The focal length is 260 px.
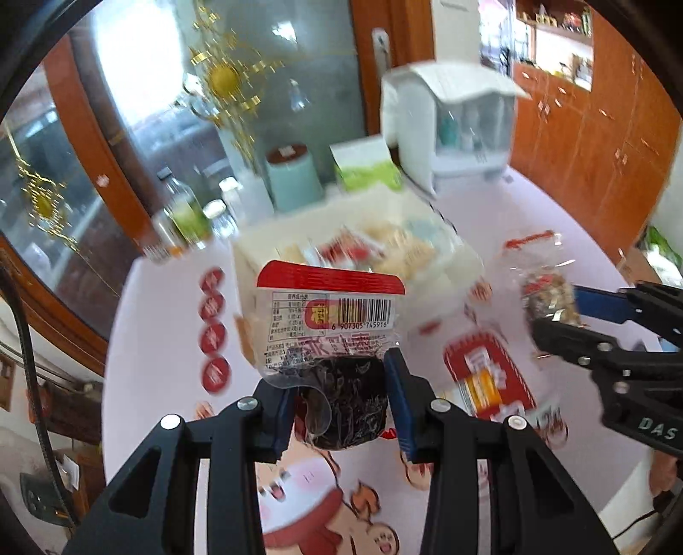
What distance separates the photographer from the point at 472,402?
0.873 ft

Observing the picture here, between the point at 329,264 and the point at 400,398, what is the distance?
0.931ft

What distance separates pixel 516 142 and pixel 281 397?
2.389m

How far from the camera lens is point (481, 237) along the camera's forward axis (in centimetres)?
44.4

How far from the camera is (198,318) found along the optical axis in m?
0.421

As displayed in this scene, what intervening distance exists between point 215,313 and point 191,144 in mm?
378

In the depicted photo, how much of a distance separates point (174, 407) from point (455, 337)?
43.7cm

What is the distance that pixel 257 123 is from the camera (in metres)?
0.470

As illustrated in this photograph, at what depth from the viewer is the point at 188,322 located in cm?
41.8

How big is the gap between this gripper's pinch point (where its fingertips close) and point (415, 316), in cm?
20.5

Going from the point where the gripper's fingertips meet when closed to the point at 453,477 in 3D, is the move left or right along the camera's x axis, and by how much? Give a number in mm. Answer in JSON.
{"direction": "right", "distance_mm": 27}

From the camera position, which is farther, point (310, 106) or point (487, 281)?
point (310, 106)

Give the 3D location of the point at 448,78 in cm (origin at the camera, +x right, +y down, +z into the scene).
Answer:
(19.0, -36.7, 31.8)

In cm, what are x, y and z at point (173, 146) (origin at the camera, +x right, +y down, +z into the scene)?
(-36.7, -31.4, 42.9)

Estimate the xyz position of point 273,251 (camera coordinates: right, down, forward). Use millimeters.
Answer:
(-115, -66, 447)

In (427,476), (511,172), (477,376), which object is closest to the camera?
(427,476)

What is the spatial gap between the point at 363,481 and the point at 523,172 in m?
2.343

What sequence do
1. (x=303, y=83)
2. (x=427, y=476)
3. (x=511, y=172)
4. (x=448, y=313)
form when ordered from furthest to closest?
(x=511, y=172)
(x=303, y=83)
(x=448, y=313)
(x=427, y=476)

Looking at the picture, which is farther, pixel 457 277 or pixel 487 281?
pixel 487 281

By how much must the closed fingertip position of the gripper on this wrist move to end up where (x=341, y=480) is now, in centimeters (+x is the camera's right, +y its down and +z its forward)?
(0.2, 19.0, 11.8)

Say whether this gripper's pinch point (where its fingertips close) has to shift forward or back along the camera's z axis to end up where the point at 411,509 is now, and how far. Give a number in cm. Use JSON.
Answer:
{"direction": "forward", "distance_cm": 8.4}

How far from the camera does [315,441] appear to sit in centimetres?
8.8

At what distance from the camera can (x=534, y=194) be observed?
1.682ft

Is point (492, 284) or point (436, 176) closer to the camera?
point (492, 284)

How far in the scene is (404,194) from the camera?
16.76 inches

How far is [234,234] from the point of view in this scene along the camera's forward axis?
0.550 metres

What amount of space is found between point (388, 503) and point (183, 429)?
0.921 ft
